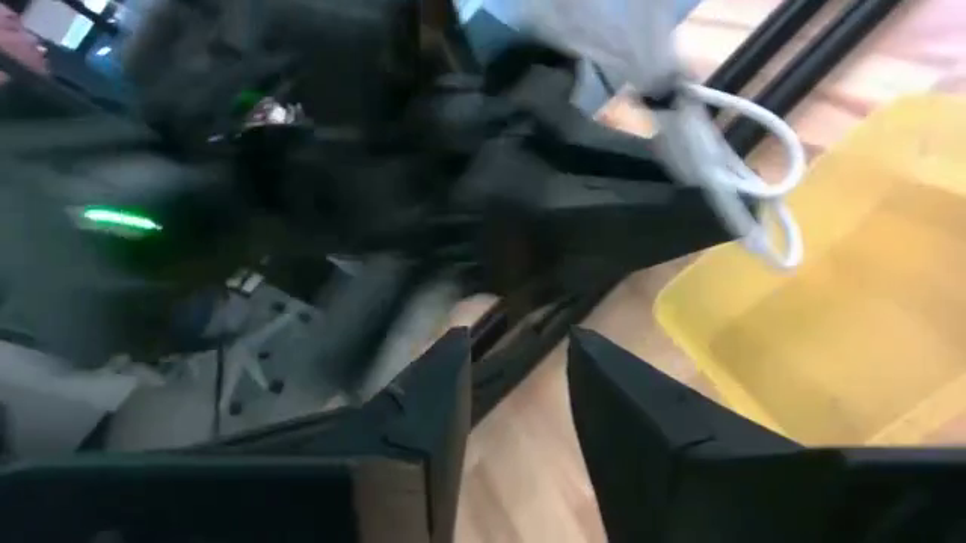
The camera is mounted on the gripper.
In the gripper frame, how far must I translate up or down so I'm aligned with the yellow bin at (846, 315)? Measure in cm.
down: 7.2
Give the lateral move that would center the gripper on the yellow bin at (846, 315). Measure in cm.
right: 21.1
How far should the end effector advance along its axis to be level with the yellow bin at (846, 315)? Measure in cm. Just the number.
17.1
